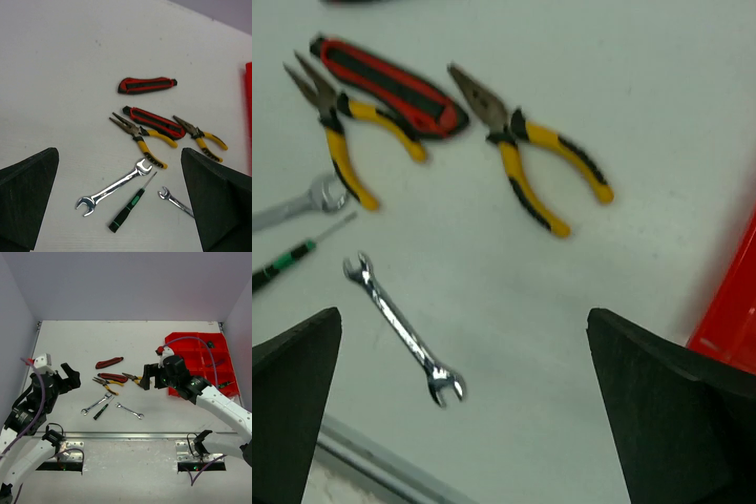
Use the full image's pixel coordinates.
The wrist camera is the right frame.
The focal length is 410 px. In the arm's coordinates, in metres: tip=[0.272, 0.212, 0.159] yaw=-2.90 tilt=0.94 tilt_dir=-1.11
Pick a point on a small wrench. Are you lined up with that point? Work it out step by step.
Small wrench: at (404, 336)
Going straight down, the gripper lands at: (531, 299)
Error right in the image ~ -0.103 m
Error up in the image ~ -0.030 m
Image right, in the arm's axes = (cos(yaw), sin(yaw)) = (cos(-2.90), sin(-2.90)) = (-0.971, -0.239)
Image up, in the arm's axes = (-sin(yaw), cos(yaw)) = (0.239, -0.971)
Move = error right * image right + error up * image up = -0.103 * (-0.971, -0.239) + (-0.030) * (0.239, -0.971) = (0.093, 0.054) m
Goal = tip + move = (0.272, 0.212) + (0.093, 0.054) = (0.365, 0.266) m
Distance to move = sqrt(0.093**2 + 0.054**2) = 0.108 m
Lined up (within 0.02 m)? 0.108 >= 0.02, so no
